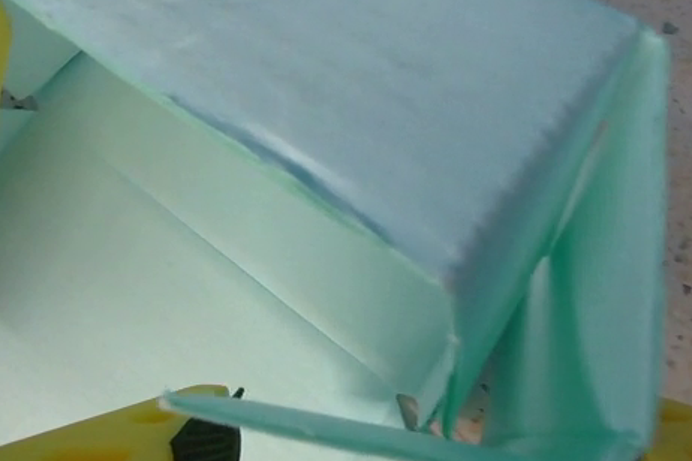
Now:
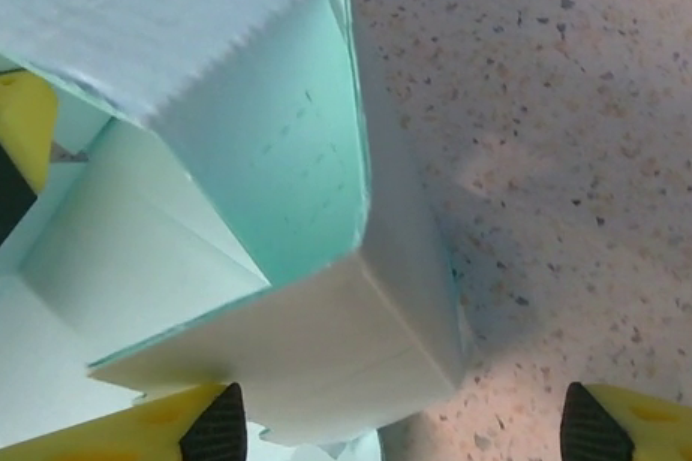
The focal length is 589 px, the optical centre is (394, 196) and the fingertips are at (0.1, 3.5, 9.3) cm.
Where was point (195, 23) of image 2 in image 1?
[464, 76]
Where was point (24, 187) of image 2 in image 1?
out of view
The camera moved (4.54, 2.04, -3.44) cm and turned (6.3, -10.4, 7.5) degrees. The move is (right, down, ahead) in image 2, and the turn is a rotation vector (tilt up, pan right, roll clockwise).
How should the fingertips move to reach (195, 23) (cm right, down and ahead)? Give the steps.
Same point in image 1: (464, 76)
Lens distortion: small
Corrected for the turn = (464, 76) rotated by (-6.3, 10.4, -7.5) degrees = (561, 124)
Shift in x = 561 - 195 = 366 px
Pixels from centre = 561 - 394 = 167 px
Depth = (focal length × move right - pixels from centre × move ahead) / shift = (589 × 4.54 - 167 × (-3.44)) / 366 = (2674.06 - (-574.48)) / 366 = 3248.54 / 366 = 8.9 cm
Right of the camera = (x - centre x) × depth / focal length = (195 - 394) × 8.9 / 589 = -3.0 cm
Down from the camera = (y - centre y) × depth / focal length = (23 - 196) × 8.9 / 589 = -2.6 cm
Offset = (right, down, depth) - fingertips = (-3.0, -2.6, 8.9) - (0.1, 3.5, 9.3) = (-3.1, -6.1, -0.4) cm
Would the fingertips close on that exact spot? no
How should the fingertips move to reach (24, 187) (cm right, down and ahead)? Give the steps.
Same point in image 1: out of view, so can't triangulate
Depth ≈ 19.1 cm
Right of the camera ≈ -12.2 cm
Down from the camera ≈ -0.3 cm
Offset = (right, down, depth) - fingertips = (-12.2, -0.3, 19.1) - (0.1, 3.5, 9.3) = (-12.3, -3.8, 9.8) cm
Would the fingertips close on that exact spot? no
